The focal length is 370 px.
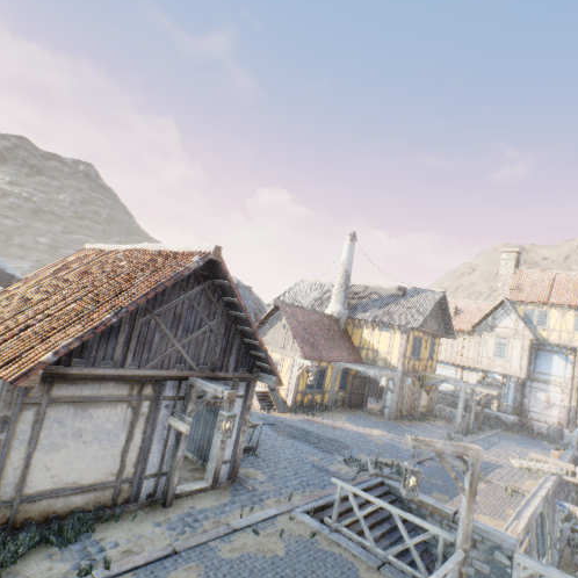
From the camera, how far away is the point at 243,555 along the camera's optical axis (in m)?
7.56

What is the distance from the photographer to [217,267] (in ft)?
28.9

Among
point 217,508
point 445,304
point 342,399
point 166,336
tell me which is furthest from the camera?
point 445,304

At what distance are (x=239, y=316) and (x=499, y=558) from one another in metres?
9.93

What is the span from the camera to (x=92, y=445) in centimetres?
787

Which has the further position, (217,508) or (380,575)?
(217,508)

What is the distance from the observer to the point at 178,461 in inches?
352

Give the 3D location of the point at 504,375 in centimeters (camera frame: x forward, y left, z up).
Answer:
(2763, -1663, -673)

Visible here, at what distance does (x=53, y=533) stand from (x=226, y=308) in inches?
212

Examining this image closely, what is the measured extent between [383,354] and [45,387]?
20.3 meters

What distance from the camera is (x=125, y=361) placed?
7936mm

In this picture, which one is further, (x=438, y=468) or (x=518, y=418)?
(x=518, y=418)

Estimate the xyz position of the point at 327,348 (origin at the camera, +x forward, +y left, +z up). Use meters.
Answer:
(23.09, -2.48, -3.77)

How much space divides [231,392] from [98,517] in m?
3.62

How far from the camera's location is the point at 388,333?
2428cm

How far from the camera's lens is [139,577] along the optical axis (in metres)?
6.57

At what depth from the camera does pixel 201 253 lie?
848 cm

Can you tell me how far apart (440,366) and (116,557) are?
32011 mm

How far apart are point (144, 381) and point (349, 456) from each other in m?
9.48

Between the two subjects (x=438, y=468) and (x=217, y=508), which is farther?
(x=438, y=468)

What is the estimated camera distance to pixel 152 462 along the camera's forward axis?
883 cm

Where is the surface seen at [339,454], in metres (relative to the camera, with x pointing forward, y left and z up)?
(14.68, -2.03, -6.56)

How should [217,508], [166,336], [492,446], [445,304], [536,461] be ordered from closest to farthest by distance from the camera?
[166,336] → [217,508] → [536,461] → [492,446] → [445,304]
